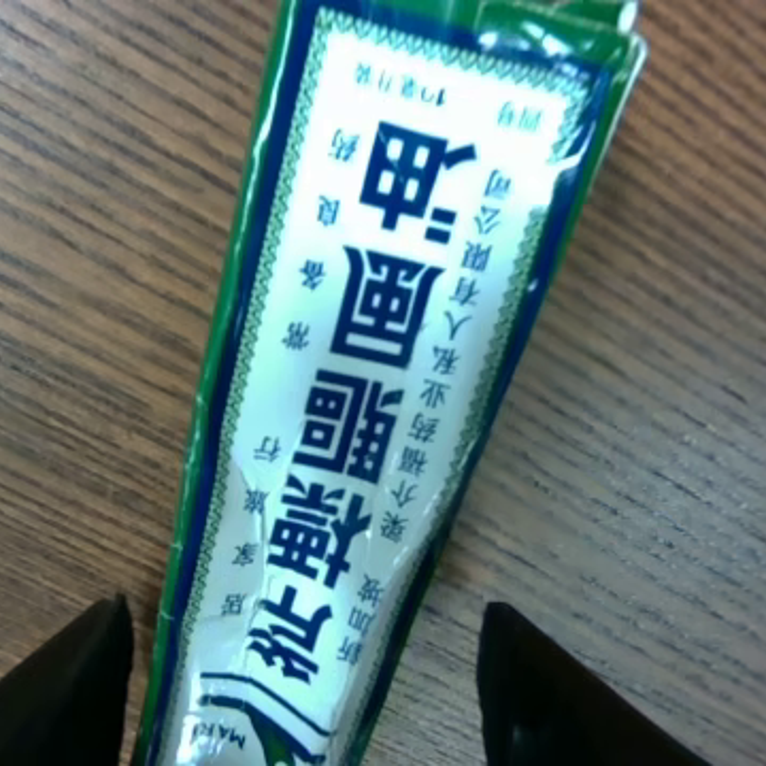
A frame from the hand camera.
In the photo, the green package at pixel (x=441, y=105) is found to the right of the gripper.
